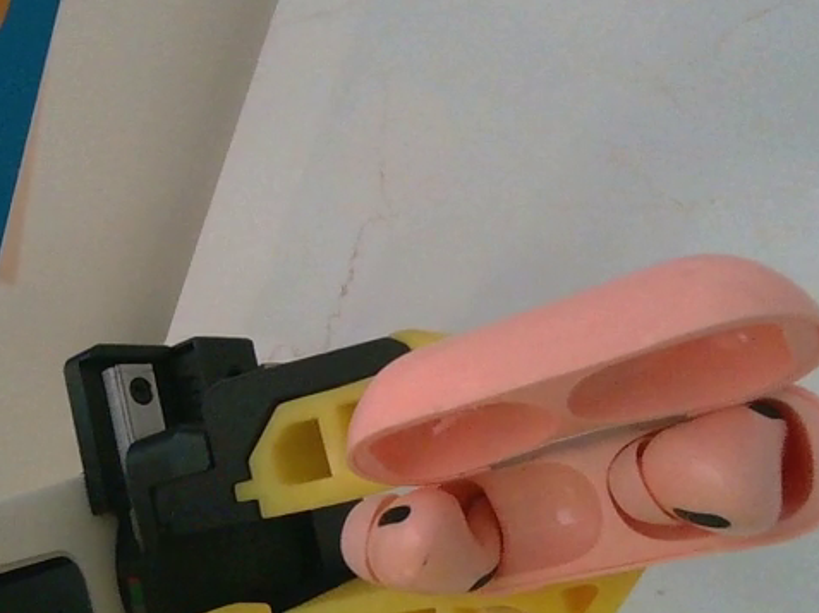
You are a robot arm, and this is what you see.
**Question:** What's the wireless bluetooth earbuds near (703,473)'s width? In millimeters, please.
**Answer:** 13 mm

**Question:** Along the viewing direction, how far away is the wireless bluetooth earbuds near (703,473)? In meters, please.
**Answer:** 0.079 m

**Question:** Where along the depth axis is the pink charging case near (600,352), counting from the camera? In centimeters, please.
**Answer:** 7.4 cm

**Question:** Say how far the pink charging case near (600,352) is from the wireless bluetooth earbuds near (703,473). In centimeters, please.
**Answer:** 2.0 cm

